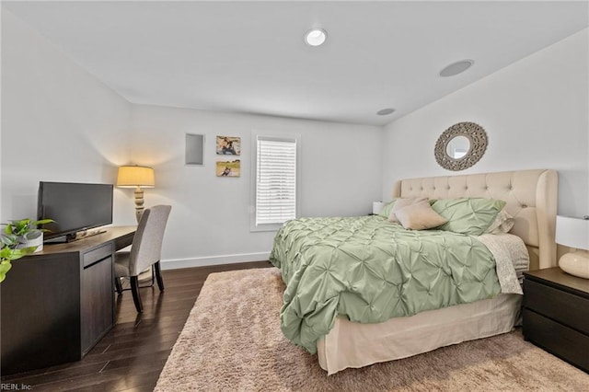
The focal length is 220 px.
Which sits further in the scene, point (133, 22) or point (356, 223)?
point (356, 223)

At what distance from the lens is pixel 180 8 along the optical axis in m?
1.57

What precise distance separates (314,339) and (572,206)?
242cm

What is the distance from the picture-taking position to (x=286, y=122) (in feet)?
12.5

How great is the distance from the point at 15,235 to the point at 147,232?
84 centimetres

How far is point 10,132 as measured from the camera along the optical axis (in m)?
1.61

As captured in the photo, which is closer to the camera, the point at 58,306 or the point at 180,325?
the point at 58,306

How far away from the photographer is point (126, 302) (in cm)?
238

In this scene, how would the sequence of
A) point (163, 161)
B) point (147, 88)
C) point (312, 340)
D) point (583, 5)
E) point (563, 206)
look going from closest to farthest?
point (312, 340)
point (583, 5)
point (563, 206)
point (147, 88)
point (163, 161)

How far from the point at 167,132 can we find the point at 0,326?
8.74 ft

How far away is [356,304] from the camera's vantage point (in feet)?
4.44

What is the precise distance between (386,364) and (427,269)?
27.6 inches

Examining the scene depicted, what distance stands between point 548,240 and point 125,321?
151 inches

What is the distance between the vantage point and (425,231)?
7.31 feet

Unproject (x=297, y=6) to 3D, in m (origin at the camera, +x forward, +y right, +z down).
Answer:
(1.54, 0.02, -1.32)

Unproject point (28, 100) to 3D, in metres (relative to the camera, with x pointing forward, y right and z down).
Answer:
(1.74, -2.10, -0.75)

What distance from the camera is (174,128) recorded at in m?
3.38

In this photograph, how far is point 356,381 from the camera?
4.45 ft

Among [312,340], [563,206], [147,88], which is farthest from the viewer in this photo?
[147,88]

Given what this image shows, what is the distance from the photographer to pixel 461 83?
264cm

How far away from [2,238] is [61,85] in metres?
1.52

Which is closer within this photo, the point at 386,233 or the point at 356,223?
the point at 386,233

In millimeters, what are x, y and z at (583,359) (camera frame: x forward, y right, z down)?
(1403, 1838, 1041)
